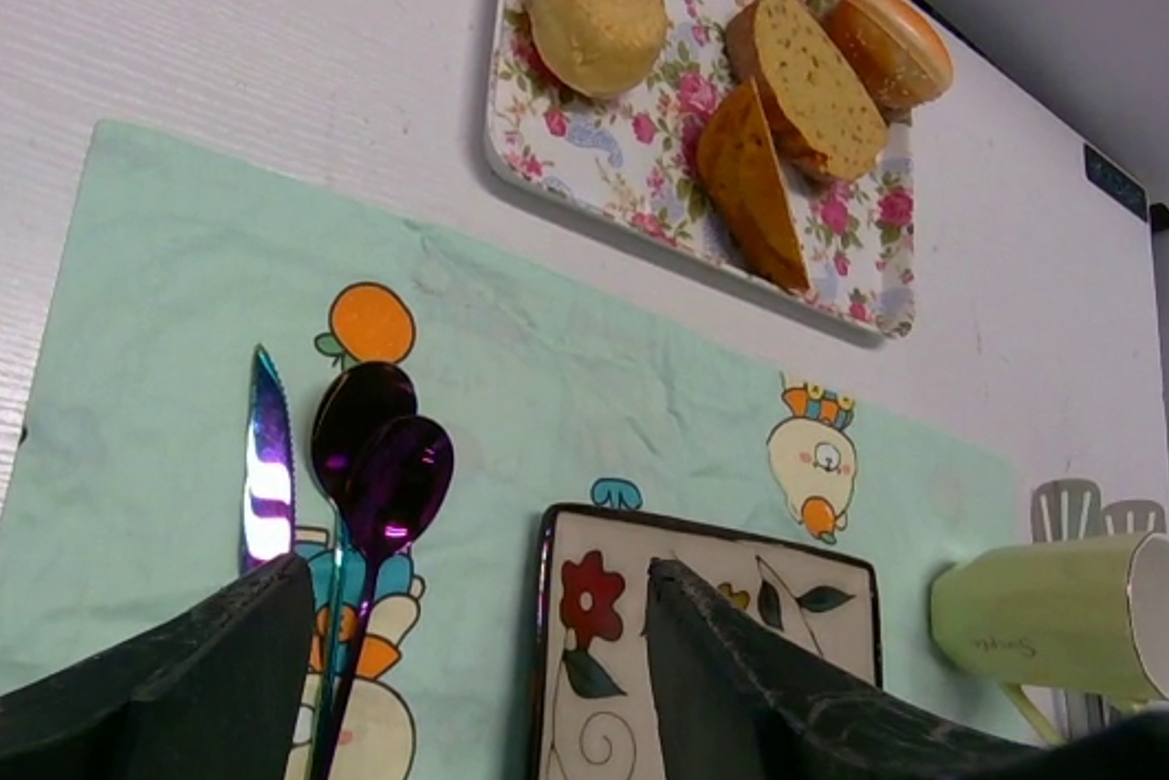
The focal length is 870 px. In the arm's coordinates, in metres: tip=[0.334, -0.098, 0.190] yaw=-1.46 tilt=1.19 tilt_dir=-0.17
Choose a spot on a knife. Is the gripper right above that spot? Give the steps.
Knife: at (267, 510)
Going straight down, the gripper lands at: (210, 623)
Error right in the picture ≈ 0.016 m
Error up in the picture ≈ 0.039 m
Picture right, in the arm's axes = (cos(yaw), sin(yaw)) = (cos(-1.46), sin(-1.46)) = (0.111, -0.994)
Picture up, in the arm's axes = (-sin(yaw), cos(yaw)) = (0.994, 0.111)
Move = error right × picture right + error up × picture up = 0.016 × (0.111, -0.994) + 0.039 × (0.994, 0.111) = (0.041, -0.012) m
Goal = tip + move = (0.334, -0.098) + (0.041, -0.012) = (0.375, -0.110) m
Length of the move = √(0.041² + (-0.012)²) = 0.043 m
Lined up (within 0.02 m)? 0.043 ≥ 0.02, so no
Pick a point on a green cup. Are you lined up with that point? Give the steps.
Green cup: at (1099, 615)
Going straight down, the gripper lands at: (210, 623)
Error right in the picture ≈ 0.390 m
Error up in the picture ≈ 0.009 m
Picture right, in the arm's axes = (cos(yaw), sin(yaw)) = (cos(-1.46), sin(-1.46)) = (0.111, -0.994)
Picture up, in the arm's axes = (-sin(yaw), cos(yaw)) = (0.994, 0.111)
Move = error right × picture right + error up × picture up = 0.390 × (0.111, -0.994) + 0.009 × (0.994, 0.111) = (0.052, -0.387) m
Goal = tip + move = (0.334, -0.098) + (0.052, -0.387) = (0.386, -0.485) m
Length of the move = √(0.052² + (-0.387)²) = 0.390 m
Lined up (within 0.02 m)? 0.390 ≥ 0.02, so no
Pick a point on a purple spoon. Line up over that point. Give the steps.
Purple spoon: at (399, 481)
Going straight down, the gripper lands at: (210, 623)
Error right in the picture ≈ 0.056 m
Error up in the picture ≈ 0.050 m
Picture right, in the arm's axes = (cos(yaw), sin(yaw)) = (cos(-1.46), sin(-1.46)) = (0.111, -0.994)
Picture up, in the arm's axes = (-sin(yaw), cos(yaw)) = (0.994, 0.111)
Move = error right × picture right + error up × picture up = 0.056 × (0.111, -0.994) + 0.050 × (0.994, 0.111) = (0.056, -0.050) m
Goal = tip + move = (0.334, -0.098) + (0.056, -0.050) = (0.390, -0.148) m
Length of the move = √(0.056² + (-0.050)²) = 0.075 m
Lined up before the move (within 0.02 m)? 0.075 ≥ 0.02, so no
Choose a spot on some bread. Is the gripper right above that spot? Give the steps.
Bread: at (824, 117)
Going straight down, the gripper lands at: (210, 623)
Error right in the picture ≈ 0.296 m
Error up in the picture ≈ 0.279 m
Picture right, in the arm's axes = (cos(yaw), sin(yaw)) = (cos(-1.46), sin(-1.46)) = (0.111, -0.994)
Picture up, in the arm's axes = (-sin(yaw), cos(yaw)) = (0.994, 0.111)
Move = error right × picture right + error up × picture up = 0.296 × (0.111, -0.994) + 0.279 × (0.994, 0.111) = (0.310, -0.263) m
Goal = tip + move = (0.334, -0.098) + (0.310, -0.263) = (0.644, -0.361) m
Length of the move = √(0.310² + (-0.263)²) = 0.407 m
Lined up (within 0.02 m)? 0.407 ≥ 0.02, so no
